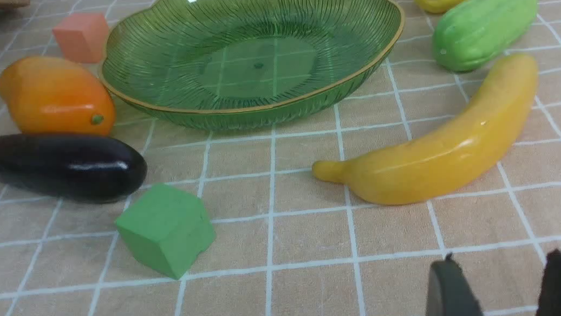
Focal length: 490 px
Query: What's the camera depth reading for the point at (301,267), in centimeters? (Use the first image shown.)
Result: 27.1 cm
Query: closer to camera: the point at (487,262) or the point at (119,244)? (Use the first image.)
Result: The point at (487,262)
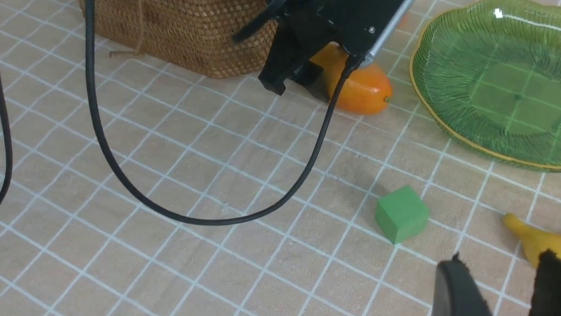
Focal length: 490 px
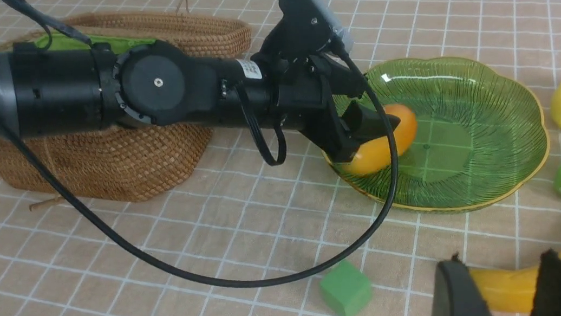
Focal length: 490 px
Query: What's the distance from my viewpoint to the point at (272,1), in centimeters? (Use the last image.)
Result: 87.5 cm
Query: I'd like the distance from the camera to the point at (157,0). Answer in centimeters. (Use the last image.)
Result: 92.9 cm
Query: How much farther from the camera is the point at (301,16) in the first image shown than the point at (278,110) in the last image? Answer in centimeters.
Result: 7.7 cm
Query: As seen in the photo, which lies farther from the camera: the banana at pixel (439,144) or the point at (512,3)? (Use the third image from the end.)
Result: The point at (512,3)
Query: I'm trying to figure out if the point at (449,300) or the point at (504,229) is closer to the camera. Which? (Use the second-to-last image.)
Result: The point at (449,300)
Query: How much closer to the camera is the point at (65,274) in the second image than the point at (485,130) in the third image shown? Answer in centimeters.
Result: 11.6 cm
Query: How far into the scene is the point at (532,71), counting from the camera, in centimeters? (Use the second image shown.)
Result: 56.4 cm
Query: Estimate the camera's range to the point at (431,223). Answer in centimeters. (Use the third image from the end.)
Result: 27.9 cm
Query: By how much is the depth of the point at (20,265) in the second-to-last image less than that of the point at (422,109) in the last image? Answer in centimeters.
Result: 15.2 cm
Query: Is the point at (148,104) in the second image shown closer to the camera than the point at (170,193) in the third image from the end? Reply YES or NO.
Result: NO
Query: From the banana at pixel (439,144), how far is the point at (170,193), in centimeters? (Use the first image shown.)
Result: 15.6 cm
